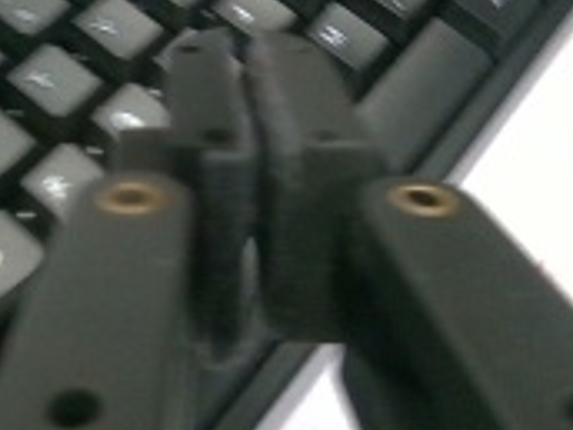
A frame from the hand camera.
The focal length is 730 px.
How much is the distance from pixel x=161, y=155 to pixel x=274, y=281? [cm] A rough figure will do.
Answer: About 2 centimeters, straight-line.
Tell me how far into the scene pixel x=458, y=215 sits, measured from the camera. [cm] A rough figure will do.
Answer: Maybe 7 centimeters.
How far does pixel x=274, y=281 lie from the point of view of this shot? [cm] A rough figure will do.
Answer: Pixel x=274, y=281 sits about 8 centimeters away.
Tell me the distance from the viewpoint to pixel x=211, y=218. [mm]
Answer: Looks like 79 millimeters.
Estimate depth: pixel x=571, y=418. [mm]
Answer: It's about 55 millimeters away.
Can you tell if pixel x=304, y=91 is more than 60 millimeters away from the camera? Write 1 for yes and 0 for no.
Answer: 1
